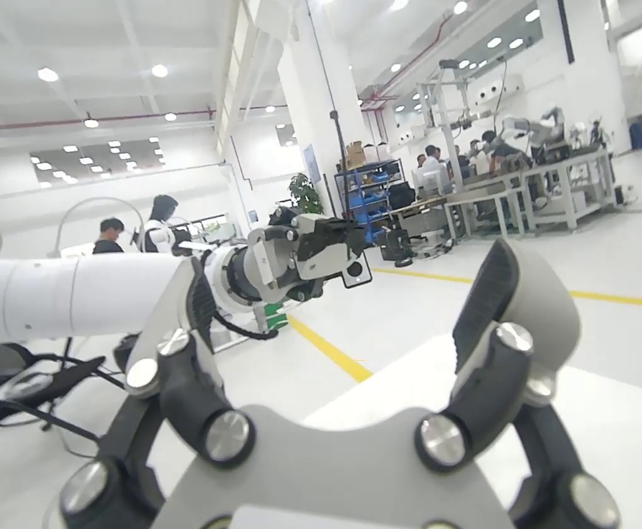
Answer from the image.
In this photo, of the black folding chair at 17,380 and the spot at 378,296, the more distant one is the spot at 378,296.
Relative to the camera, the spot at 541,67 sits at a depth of 4.48 meters.
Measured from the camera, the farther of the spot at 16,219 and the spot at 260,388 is the spot at 16,219.
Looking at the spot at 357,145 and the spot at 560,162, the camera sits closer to the spot at 560,162.
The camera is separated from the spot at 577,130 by 3.17 meters.
